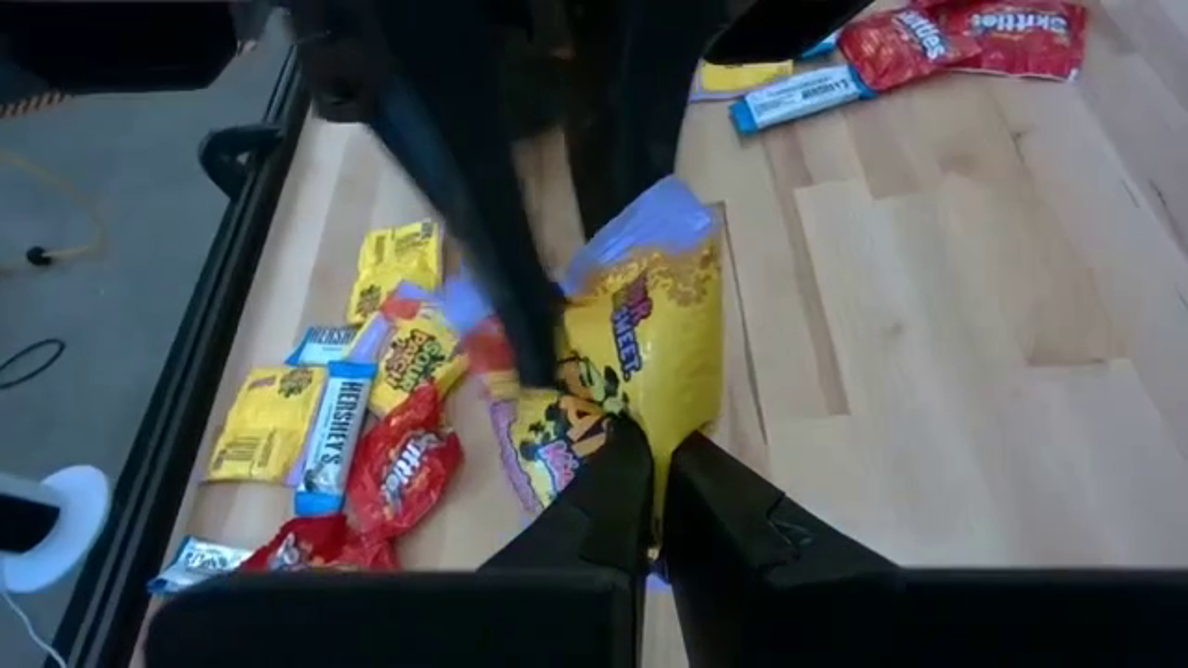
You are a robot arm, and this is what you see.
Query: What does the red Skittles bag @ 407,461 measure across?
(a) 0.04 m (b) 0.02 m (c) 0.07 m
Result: c
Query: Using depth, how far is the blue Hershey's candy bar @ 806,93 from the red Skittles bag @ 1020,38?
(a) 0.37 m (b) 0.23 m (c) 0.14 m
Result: c
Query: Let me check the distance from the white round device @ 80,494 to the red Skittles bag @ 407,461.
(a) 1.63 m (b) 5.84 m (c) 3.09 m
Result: a
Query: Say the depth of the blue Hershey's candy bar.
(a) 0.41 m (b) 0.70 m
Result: a
